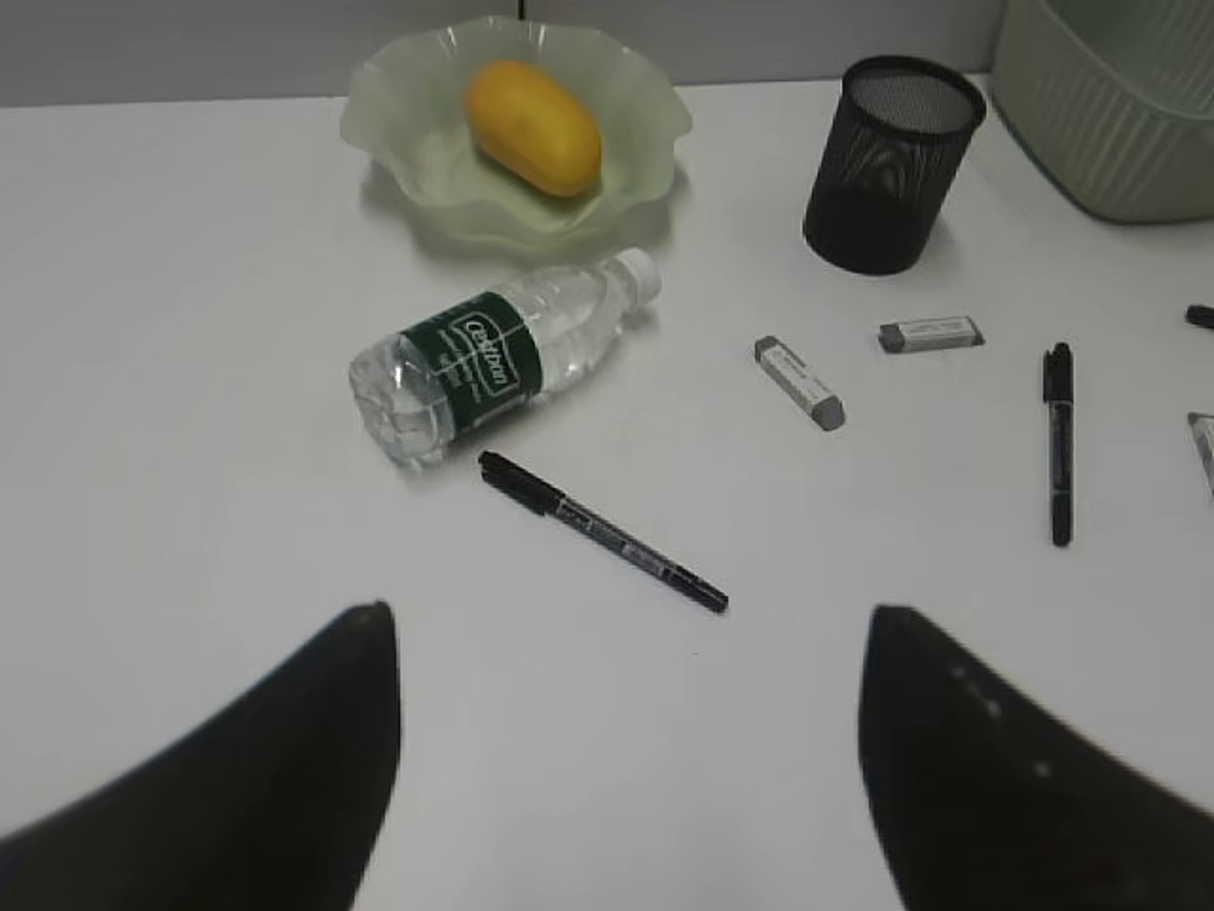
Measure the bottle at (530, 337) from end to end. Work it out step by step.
Real size ~ 17.7 cm
Edges: (365, 420), (659, 273)
Size in the image = sqrt((659 - 365)**2 + (420 - 273)**2) = 329 px
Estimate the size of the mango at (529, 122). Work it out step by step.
Real size ~ 10.3 cm
Edges: (472, 82), (598, 170)
Size in the image = sqrt((598 - 472)**2 + (170 - 82)**2) = 154 px
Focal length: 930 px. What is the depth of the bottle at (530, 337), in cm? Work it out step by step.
Depth = focal length * real size / size in the image = 930 * 17.7 / 329 = 50.0 cm
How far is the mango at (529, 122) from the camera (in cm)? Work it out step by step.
Depth = focal length * real size / size in the image = 930 * 10.3 / 154 = 62.2 cm
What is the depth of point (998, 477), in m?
0.49
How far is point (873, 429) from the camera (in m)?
0.50
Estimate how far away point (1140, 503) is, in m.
0.49
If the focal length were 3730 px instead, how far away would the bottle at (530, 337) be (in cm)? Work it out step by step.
Depth = focal length * real size / size in the image = 3730 * 17.7 / 329 = 200.7 cm
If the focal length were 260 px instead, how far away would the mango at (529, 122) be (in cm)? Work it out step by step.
Depth = focal length * real size / size in the image = 260 * 10.3 / 154 = 17.4 cm
